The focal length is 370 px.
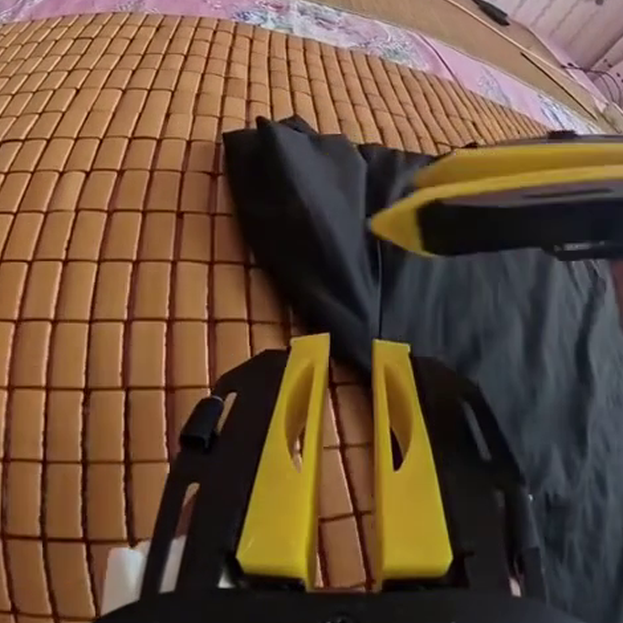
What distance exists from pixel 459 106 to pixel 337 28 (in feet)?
0.884

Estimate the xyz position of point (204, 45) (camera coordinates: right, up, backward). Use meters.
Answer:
(-0.152, 0.358, -0.429)

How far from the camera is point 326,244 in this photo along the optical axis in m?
0.275

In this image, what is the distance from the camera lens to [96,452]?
0.655ft

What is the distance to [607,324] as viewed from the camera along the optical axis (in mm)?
412

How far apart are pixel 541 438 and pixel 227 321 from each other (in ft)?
0.974

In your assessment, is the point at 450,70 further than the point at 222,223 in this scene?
Yes

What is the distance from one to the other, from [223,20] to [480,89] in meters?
0.514

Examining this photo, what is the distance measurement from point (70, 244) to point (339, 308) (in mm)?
211

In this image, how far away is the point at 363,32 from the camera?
608 mm

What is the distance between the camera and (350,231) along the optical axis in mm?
298

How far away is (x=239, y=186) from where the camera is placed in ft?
1.004

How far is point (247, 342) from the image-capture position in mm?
261

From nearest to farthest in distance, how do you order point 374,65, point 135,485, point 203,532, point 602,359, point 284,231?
point 203,532 < point 135,485 < point 284,231 < point 602,359 < point 374,65

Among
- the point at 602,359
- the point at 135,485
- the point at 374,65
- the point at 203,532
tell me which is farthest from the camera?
the point at 374,65

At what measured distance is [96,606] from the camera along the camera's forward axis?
15.3 centimetres

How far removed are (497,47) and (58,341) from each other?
129.9 centimetres

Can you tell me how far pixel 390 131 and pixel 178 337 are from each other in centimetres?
36.8

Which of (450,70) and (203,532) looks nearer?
(203,532)

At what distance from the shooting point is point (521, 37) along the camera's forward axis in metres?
1.131

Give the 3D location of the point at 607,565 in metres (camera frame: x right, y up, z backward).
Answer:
(0.293, -0.254, -0.243)

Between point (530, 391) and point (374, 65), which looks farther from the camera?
point (374, 65)

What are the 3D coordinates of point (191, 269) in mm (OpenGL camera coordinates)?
(-90, 32, -274)
